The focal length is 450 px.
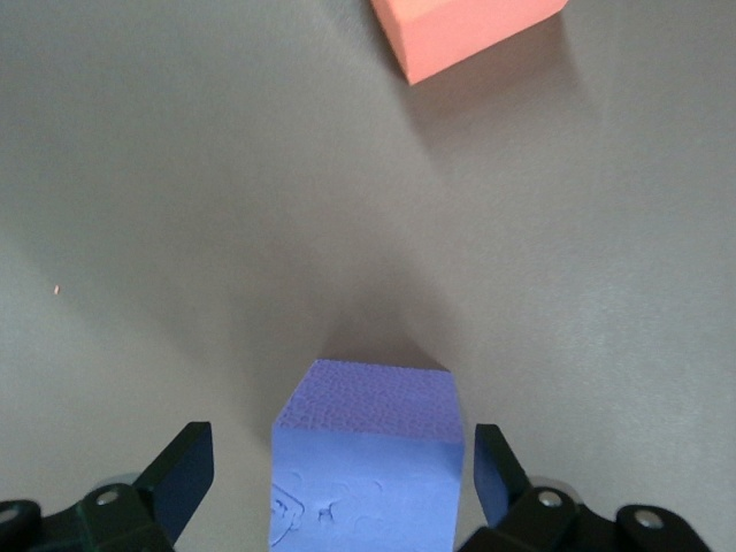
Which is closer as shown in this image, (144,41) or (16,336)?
(144,41)

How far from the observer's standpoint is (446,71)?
17.1 centimetres

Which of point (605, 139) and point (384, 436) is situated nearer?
point (384, 436)

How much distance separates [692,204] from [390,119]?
0.121 meters

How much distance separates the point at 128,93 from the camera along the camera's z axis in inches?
7.42

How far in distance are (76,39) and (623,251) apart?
0.243 m

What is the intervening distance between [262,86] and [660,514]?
188 mm

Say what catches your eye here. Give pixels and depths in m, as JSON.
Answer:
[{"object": "purple cube", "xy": [368, 460], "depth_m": 0.134}]

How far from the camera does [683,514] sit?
7.44 inches

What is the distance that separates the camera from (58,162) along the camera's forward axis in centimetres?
19.7

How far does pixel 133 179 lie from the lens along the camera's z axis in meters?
0.194

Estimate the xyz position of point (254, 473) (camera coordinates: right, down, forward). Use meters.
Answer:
(-0.056, 0.091, 0.211)

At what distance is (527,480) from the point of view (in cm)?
11.7

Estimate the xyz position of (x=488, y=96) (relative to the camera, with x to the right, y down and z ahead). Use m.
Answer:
(0.045, -0.071, 0.171)

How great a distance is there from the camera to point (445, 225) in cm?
18.1

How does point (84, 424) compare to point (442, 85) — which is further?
point (84, 424)

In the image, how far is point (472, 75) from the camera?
170 millimetres

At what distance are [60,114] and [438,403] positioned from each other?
0.202 metres
